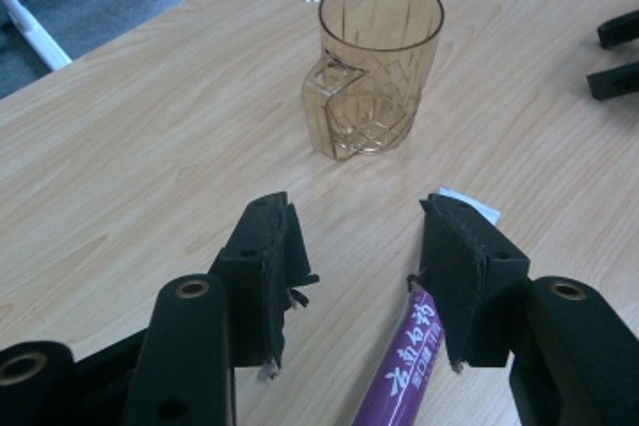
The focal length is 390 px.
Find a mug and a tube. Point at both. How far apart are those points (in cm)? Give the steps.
Mug: pixel (377, 75), depth ≈ 23.6 cm
Tube: pixel (402, 364), depth ≈ 20.3 cm
Difference across the image ≈ 16.5 cm
Depth difference = 23.6 − 20.3 = 3.3 cm
Total distance = √(difference across the image² + depth difference²) = √(16.5² + 3.3²) = 16.8 cm
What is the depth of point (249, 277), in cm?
7.5
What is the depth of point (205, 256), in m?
0.269
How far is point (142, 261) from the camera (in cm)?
26.9
